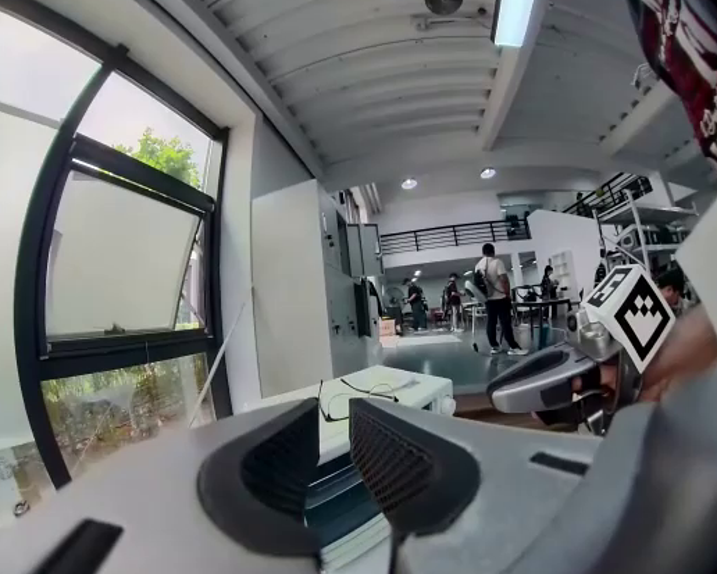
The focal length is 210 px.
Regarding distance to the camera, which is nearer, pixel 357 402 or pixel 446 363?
pixel 357 402

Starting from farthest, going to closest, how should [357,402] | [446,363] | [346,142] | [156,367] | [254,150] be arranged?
1. [446,363]
2. [346,142]
3. [254,150]
4. [156,367]
5. [357,402]

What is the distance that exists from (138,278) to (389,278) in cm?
607.5

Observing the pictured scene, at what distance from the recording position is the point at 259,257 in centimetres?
101.8

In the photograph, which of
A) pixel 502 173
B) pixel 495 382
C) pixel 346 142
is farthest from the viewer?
pixel 502 173

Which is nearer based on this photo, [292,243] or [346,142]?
[292,243]

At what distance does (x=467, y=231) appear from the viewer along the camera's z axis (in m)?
5.972

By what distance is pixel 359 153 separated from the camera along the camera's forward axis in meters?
2.169

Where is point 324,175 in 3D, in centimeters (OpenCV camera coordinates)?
(-37.3, -131.2, 228.7)

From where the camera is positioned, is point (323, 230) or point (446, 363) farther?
point (446, 363)

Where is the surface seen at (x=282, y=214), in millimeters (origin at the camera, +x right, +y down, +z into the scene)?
(-383, -379, 1009)

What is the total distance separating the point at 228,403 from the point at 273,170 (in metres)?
1.612

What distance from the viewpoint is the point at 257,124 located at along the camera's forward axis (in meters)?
1.164

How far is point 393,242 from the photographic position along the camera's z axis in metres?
6.448

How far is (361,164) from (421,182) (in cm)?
469.2

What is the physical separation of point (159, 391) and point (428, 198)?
716.7 cm

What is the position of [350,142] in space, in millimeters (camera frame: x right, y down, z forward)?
(-46, -1522, 1977)

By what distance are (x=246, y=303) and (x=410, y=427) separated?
1.123 metres

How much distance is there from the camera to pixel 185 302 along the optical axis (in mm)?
1038

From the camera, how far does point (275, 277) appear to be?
0.988 metres

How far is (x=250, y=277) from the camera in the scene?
3.328 feet

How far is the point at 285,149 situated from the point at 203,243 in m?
1.162

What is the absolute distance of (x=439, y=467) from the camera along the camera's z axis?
0.160ft
